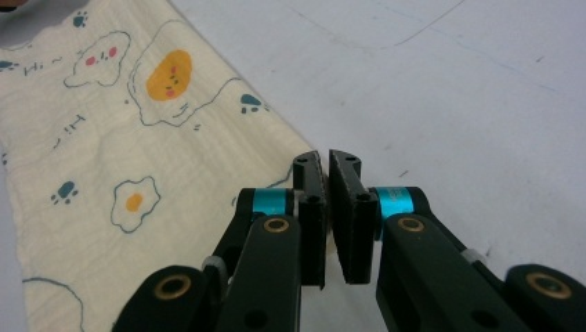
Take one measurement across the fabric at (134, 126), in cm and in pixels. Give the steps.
True span ≈ 15.2 cm
Edge pixels: (18, 229), (217, 54)
Apparent span = √((217 − 18)² + (229 − 54)²) = 265 px
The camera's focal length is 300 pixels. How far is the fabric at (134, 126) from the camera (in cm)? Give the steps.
Distance = focal length × true span / apparent span = 300 × 15.2 / 265 = 17.2 cm
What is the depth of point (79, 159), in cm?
18.8
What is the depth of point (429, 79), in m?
0.15
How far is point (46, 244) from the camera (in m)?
0.16
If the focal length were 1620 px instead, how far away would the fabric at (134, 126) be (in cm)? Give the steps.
Distance = focal length × true span / apparent span = 1620 × 15.2 / 265 = 92.9 cm
